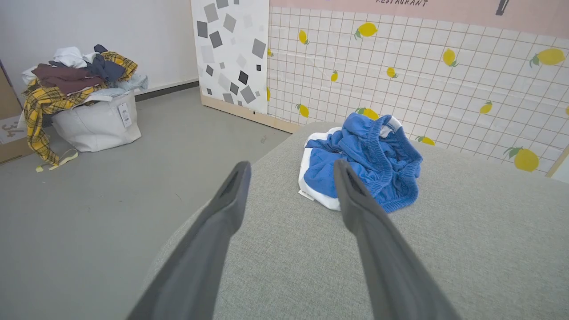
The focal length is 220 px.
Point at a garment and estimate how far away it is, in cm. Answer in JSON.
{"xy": [362, 157], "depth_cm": 30.9}
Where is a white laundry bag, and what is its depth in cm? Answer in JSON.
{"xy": [95, 122], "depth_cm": 94.7}
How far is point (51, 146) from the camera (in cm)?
104.4
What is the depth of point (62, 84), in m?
0.810
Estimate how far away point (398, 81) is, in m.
0.858
